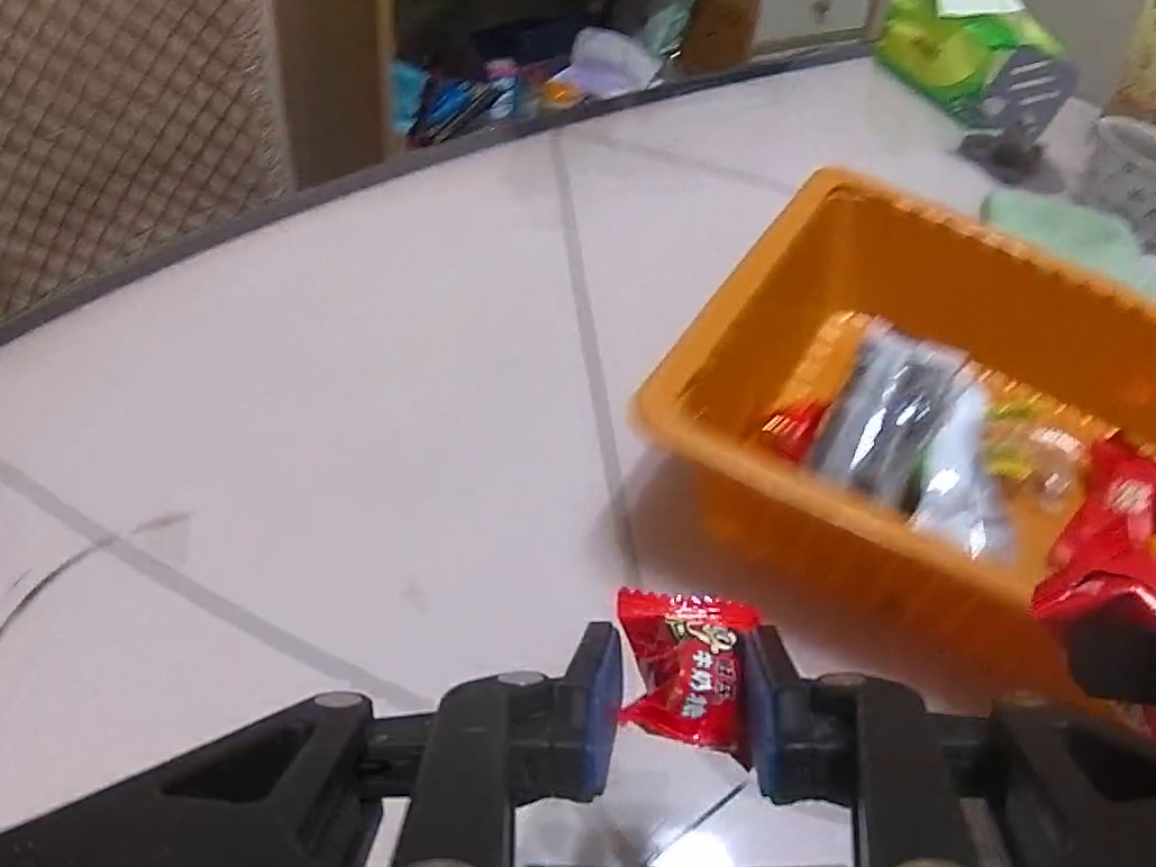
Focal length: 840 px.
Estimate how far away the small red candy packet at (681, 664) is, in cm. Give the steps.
Actual span ≈ 2.8 cm
Endpoints: (672, 738), (690, 595)
Apparent span = √((690 - 672)² + (738 - 595)²) = 144 px
Distance from the camera = focal length × actual span / apparent span = 840 × 2.8 / 144 = 16.3 cm
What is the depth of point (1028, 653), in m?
0.283
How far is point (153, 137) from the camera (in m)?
0.804
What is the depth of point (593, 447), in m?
0.346
